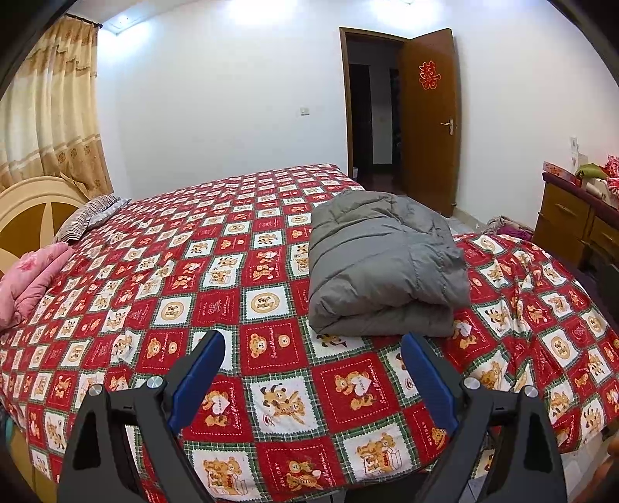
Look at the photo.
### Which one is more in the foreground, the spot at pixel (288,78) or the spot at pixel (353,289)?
the spot at pixel (353,289)

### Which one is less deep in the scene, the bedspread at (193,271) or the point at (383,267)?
the point at (383,267)

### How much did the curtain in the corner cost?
I can't tell the curtain's price from a photo.

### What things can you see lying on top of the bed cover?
Folded grey quilt, pillows, pink cloth

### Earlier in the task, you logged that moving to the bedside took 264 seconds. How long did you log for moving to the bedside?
264 seconds

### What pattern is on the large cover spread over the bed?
Red and white checks with cartoon animals

